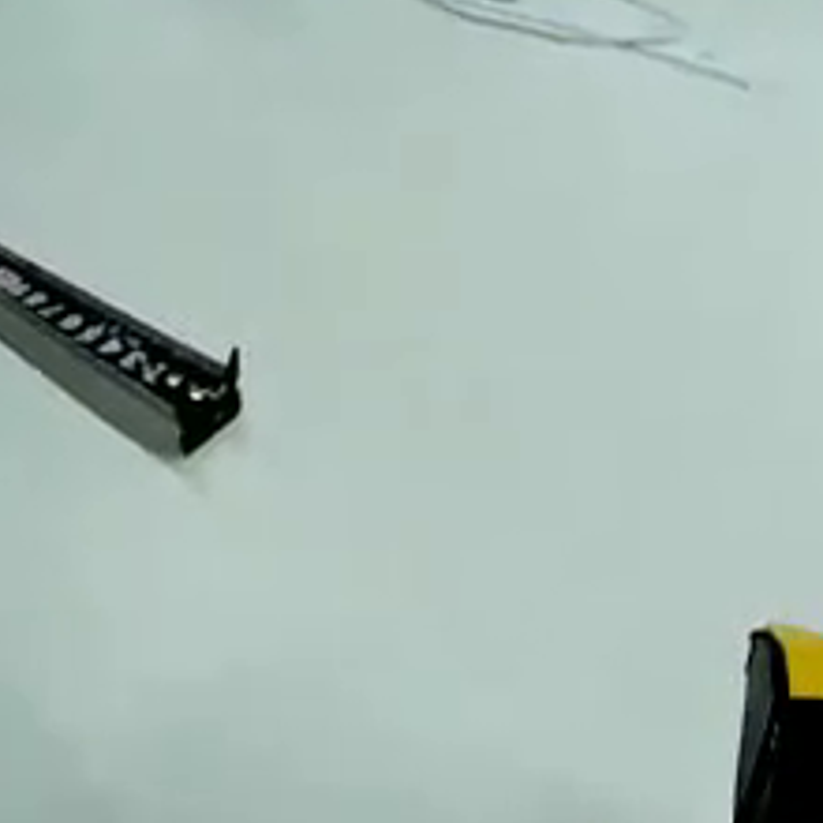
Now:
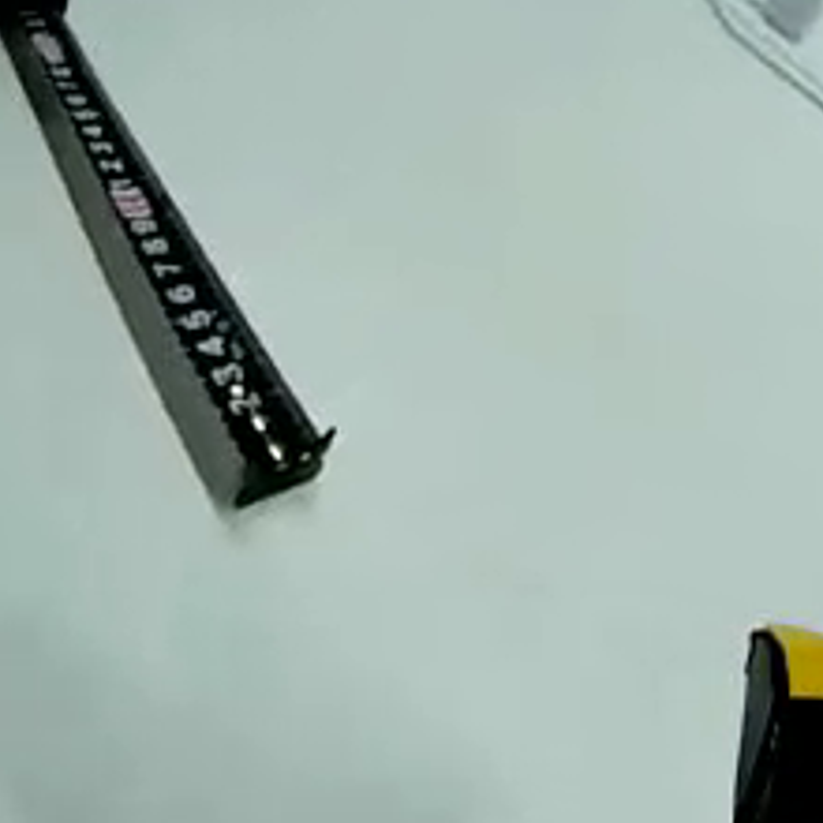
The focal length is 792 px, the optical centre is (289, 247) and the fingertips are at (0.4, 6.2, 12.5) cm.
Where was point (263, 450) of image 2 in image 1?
[184, 399]
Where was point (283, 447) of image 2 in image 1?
[201, 390]
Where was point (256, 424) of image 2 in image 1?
[171, 383]
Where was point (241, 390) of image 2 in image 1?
[148, 366]
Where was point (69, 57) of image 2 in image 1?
out of view
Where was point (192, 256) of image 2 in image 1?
[69, 294]
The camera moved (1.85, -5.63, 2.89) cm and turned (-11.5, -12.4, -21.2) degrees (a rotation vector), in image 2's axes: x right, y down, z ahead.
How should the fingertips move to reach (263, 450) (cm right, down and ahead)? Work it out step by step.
Match in image 1: (184, 399)
Lens distortion: small
With the camera's turn undone = (184, 399) rotated by (11.5, 12.4, 21.2) degrees = (335, 225)
Disparity in y = 225 - 450 = -225 px
Pixels from centre = 225 - 247 = -22 px
Depth = (focal length * move down - pixels from centre * move ahead) / disparity = (792 * (-5.63) - (-22) * 2.89) / (-225) = (-4458.96 - (-63.58)) / (-225) = -4395.38 / (-225) = 19.5 cm
Right of the camera = (x - centre x) * depth / focal length = (263 - 289) * 19.5 / 792 = -0.6 cm
Down from the camera = (y - centre y) * depth / focal length = (450 - 247) * 19.5 / 792 = 5.0 cm
From the fingertips = (right, down, depth) - fingertips = (-0.6, 5.0, 19.5) - (0.4, 6.2, 12.5) = (-1.0, -1.2, 7.0) cm
Would closing now pinch that exact spot? no
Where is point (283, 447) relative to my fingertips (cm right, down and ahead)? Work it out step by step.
Match in image 1: (201, 390)
Lens distortion: small
With the camera's turn undone = (201, 390) rotated by (11.5, 12.4, 21.2) degrees = (354, 223)
Disparity in y = 223 - 447 = -224 px
Pixels from centre = 223 - 247 = -24 px
Depth = (focal length * move down - pixels from centre * move ahead) / disparity = (792 * (-5.63) - (-24) * 2.89) / (-224) = (-4458.96 - (-69.36)) / (-224) = -4389.6 / (-224) = 19.6 cm
Right of the camera = (x - centre x) * depth / focal length = (283 - 289) * 19.6 / 792 = -0.1 cm
Down from the camera = (y - centre y) * depth / focal length = (447 - 247) * 19.6 / 792 = 4.9 cm
From the fingertips = (right, down, depth) - fingertips = (-0.1, 4.9, 19.6) - (0.4, 6.2, 12.5) = (-0.5, -1.3, 7.1) cm
Would closing now pinch that exact spot? no
